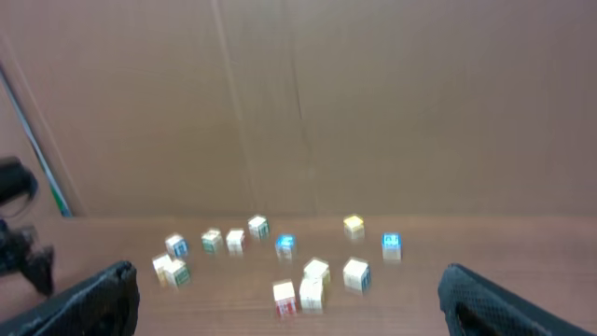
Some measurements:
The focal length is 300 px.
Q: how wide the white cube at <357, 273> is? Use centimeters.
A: 4.0 cm
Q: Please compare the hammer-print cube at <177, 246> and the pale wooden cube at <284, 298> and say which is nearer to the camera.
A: the pale wooden cube
